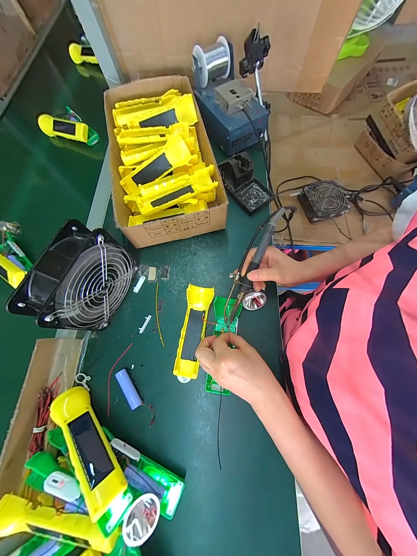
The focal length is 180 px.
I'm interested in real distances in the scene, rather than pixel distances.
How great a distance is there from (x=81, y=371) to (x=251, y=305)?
0.34m

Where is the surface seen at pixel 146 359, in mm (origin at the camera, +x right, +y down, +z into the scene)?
(-115, 153, 338)

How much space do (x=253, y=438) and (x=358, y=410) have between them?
0.20 m

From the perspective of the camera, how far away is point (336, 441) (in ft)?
0.58

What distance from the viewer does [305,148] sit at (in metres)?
0.73

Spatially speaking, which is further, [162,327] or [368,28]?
[368,28]

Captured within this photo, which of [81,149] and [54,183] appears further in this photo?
[54,183]

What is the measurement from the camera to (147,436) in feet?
0.97

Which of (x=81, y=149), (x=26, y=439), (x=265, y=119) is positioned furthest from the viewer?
(x=81, y=149)

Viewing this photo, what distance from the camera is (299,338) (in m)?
0.24

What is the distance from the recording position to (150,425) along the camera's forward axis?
11.81 inches

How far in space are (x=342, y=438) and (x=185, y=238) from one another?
0.38m

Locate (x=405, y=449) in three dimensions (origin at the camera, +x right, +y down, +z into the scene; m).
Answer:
(0.148, 0.129, 0.136)

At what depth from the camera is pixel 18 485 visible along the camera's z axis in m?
0.27

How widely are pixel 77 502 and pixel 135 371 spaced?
0.539 ft

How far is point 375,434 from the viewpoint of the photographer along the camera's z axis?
15.0cm

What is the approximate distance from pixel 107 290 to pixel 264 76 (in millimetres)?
718

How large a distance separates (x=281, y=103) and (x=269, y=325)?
98.9cm

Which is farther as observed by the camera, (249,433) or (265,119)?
(265,119)

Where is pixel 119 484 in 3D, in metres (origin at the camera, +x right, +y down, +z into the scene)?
(-0.115, 0.265, 0.232)

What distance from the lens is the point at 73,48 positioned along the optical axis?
66.7cm

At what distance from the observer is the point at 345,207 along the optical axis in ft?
1.96

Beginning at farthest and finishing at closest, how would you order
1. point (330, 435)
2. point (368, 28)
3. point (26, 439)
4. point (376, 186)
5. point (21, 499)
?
point (368, 28) → point (376, 186) → point (26, 439) → point (21, 499) → point (330, 435)
